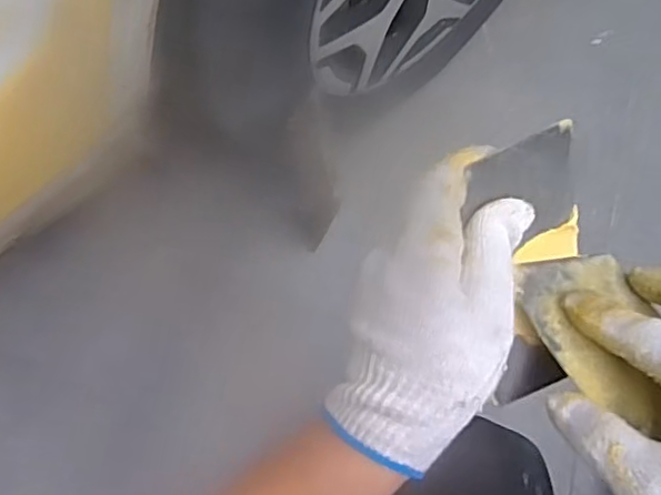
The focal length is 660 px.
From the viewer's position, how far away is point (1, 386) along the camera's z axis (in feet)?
2.770

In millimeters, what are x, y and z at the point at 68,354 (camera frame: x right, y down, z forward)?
(-340, 135, 850)

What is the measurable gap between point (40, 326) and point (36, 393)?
3.33 inches

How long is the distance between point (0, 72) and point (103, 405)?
0.579 meters

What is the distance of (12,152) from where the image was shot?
0.430 meters

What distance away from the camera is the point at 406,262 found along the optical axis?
31.1 centimetres

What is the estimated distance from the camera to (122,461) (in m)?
0.836

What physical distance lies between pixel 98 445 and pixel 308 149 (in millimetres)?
456

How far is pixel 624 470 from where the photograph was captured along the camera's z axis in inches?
11.51

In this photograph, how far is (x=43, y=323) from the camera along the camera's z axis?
2.779 ft

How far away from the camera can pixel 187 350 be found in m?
0.830

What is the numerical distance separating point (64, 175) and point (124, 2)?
0.545 ft

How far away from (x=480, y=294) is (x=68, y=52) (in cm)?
28.5

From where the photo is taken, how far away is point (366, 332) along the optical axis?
0.328m

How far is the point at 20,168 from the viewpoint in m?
0.455

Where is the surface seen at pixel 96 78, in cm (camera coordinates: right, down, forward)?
(-16.3, -11.8, 44.5)

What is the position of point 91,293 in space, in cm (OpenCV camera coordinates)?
(-31.0, 5.7, 84.6)
